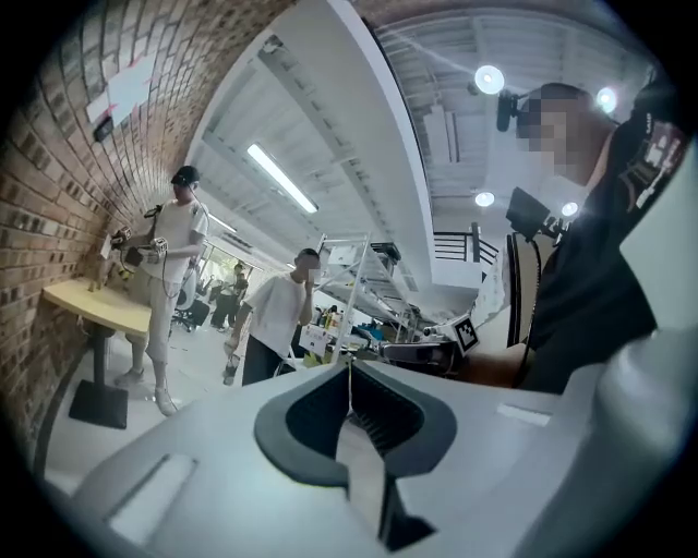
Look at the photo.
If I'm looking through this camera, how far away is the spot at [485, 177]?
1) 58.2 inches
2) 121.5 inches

2) 121.5 inches

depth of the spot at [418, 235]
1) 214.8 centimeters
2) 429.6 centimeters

1) 214.8 centimeters

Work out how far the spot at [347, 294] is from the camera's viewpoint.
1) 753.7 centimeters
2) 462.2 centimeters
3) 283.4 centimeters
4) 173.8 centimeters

4) 173.8 centimeters

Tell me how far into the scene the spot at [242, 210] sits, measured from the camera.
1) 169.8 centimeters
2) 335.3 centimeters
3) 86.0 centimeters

2) 335.3 centimeters

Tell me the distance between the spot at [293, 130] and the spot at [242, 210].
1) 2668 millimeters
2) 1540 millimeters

1) 2668 millimeters

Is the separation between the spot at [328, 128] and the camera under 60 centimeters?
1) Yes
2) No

2) No

